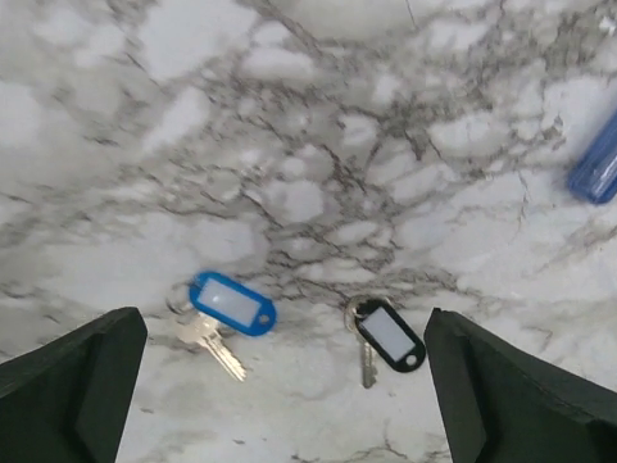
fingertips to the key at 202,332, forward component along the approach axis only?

about 62 millimeters

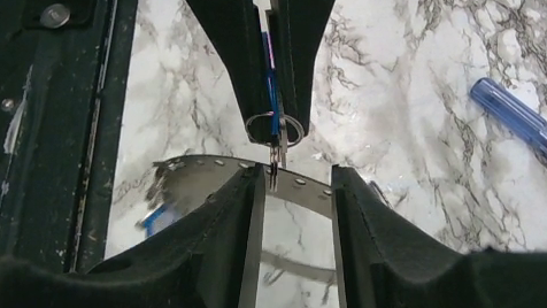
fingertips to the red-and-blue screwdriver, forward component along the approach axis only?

about 178 millimeters

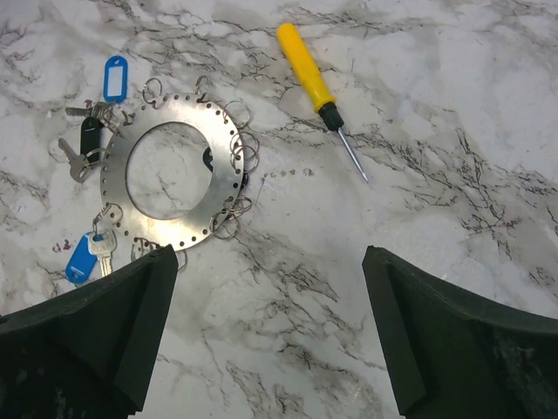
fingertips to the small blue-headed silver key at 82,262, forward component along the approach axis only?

about 81 millimeters

